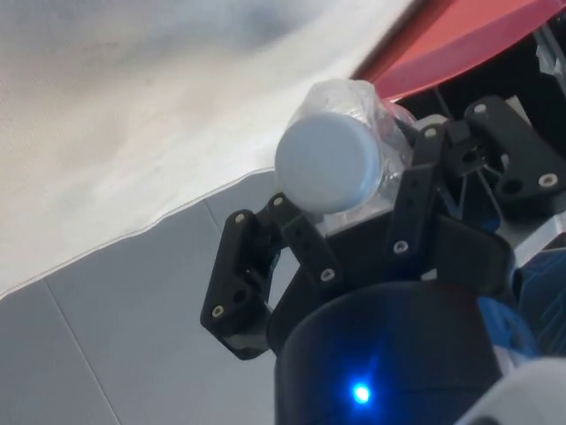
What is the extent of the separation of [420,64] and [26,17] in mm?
411

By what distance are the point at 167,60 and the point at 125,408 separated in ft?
3.52

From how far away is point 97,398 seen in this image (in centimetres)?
113.5

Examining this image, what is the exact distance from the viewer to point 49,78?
18.4 cm

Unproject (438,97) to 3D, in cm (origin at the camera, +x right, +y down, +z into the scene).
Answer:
(59.8, -48.4, 211.0)

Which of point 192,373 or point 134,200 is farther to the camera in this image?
point 192,373

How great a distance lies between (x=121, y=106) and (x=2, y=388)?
106.8 cm

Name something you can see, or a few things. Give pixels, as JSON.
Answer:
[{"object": "pale round cap", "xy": [327, 162]}, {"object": "bottle", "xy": [388, 133]}]

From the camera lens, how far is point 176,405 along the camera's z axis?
1165mm

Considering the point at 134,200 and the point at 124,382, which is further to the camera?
the point at 124,382

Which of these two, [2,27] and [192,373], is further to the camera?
[192,373]

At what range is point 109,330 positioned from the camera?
1.15 m

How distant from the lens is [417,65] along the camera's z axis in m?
0.49

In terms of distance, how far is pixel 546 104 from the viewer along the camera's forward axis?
72.79 inches

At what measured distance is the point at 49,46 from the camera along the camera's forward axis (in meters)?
0.17

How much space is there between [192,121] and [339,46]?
0.10 meters

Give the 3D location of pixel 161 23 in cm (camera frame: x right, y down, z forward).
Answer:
(-4.2, -6.8, 18.6)

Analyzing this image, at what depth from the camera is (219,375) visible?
3.893 feet
